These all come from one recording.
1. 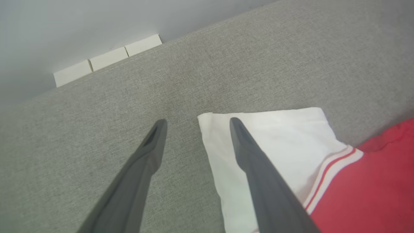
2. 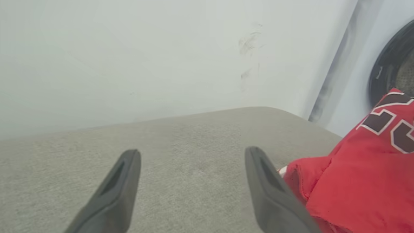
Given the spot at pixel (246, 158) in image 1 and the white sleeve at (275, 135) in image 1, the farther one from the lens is the white sleeve at (275, 135) in image 1.
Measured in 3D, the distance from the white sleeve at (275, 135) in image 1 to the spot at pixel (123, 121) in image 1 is 15.9 cm.
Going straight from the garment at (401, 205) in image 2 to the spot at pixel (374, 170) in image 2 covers 4.6 cm.
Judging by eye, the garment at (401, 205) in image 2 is 25.3 cm from the camera.
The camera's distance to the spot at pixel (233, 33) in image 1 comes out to 20.4 cm.
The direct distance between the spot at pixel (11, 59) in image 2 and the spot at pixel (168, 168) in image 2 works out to 35.6 cm.
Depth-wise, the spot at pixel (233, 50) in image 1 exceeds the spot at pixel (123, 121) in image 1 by 2.7 cm.
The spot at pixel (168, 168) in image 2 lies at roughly 31.2 cm from the camera.
